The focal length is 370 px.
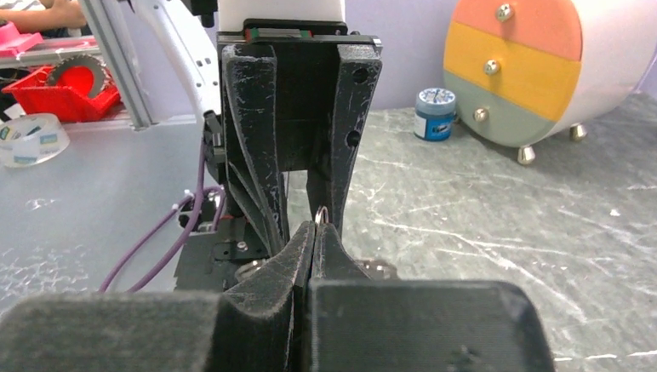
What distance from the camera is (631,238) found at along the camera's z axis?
17.32 inches

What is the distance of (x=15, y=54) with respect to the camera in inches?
40.56

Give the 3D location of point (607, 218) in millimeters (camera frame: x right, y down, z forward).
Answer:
(361, 42, 469)

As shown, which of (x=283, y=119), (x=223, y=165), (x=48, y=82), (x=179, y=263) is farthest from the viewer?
(x=48, y=82)

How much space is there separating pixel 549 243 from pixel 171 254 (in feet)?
1.517

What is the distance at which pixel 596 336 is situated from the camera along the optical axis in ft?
1.152

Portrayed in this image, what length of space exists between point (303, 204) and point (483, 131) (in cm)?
31.6

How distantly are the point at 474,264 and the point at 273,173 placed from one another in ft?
1.074

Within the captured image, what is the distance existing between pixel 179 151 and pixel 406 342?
0.670 metres

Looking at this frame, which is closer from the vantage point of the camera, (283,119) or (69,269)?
(283,119)

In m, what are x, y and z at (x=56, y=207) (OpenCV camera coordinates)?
(-0.402, 0.031, 0.546)

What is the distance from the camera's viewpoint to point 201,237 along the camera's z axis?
0.478 m

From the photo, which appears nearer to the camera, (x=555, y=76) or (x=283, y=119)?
(x=283, y=119)

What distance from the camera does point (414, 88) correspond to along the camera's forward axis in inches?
28.44

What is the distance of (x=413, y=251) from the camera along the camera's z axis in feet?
1.464

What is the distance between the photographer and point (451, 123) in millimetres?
619

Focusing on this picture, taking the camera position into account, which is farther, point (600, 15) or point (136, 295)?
point (600, 15)

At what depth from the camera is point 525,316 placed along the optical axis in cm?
3.2

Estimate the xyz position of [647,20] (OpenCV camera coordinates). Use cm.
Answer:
(41.1, -21.3, 46.5)

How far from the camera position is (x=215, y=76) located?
1.409 feet

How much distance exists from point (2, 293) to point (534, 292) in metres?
0.604

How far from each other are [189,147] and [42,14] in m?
0.909

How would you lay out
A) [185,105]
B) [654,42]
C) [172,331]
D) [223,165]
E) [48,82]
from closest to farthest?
[172,331]
[223,165]
[654,42]
[185,105]
[48,82]
